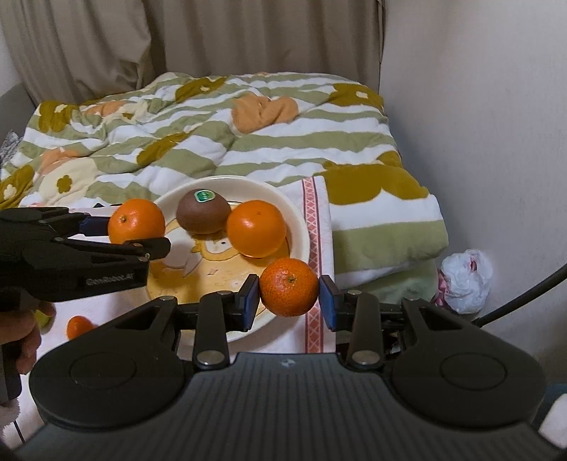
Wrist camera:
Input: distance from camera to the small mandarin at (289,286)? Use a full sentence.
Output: The camera sees the small mandarin at (289,286) at a depth of 5.0 inches.
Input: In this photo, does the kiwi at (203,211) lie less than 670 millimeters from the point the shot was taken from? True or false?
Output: true
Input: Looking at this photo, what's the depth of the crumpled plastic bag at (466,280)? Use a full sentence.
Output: The distance between the lens and the crumpled plastic bag at (466,280) is 20.1 inches.
